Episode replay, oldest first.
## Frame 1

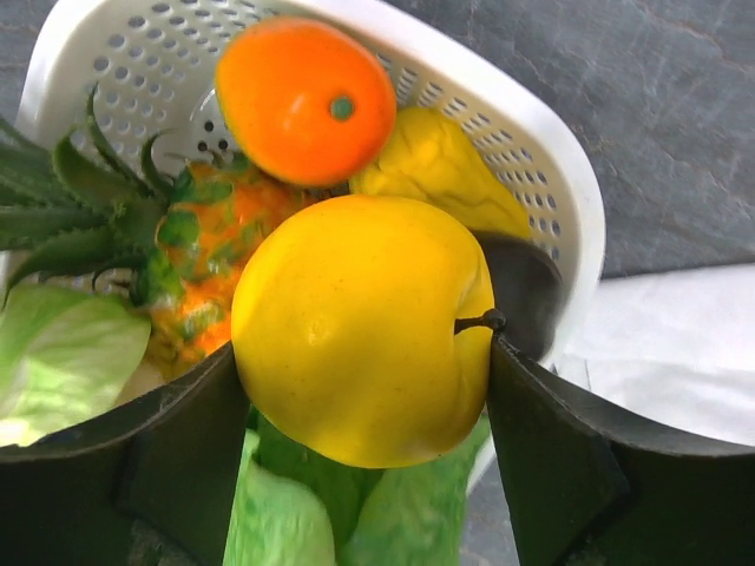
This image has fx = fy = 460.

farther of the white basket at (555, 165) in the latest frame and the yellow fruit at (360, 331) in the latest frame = The white basket
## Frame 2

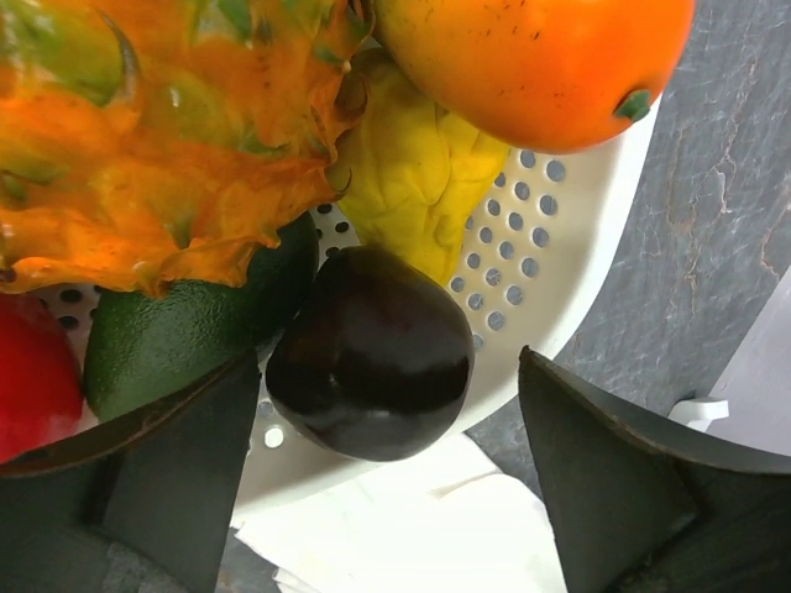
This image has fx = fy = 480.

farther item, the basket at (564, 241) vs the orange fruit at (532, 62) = The basket
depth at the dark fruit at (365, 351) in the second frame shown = 12.9 centimetres
